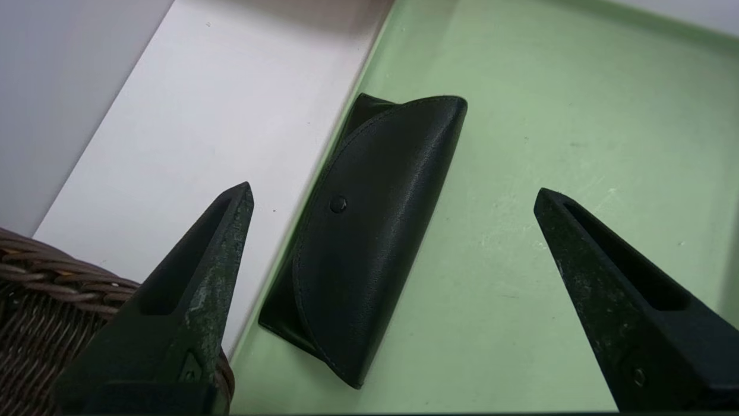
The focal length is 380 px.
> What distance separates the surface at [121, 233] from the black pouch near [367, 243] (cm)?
About 17.3 centimetres.
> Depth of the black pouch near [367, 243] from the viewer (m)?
About 0.213 metres.
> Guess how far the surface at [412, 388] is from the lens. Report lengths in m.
About 0.227 metres.
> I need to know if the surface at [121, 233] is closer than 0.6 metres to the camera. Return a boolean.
True
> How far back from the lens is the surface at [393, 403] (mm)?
About 225 millimetres.
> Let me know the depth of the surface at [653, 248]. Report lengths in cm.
About 23.8 centimetres.
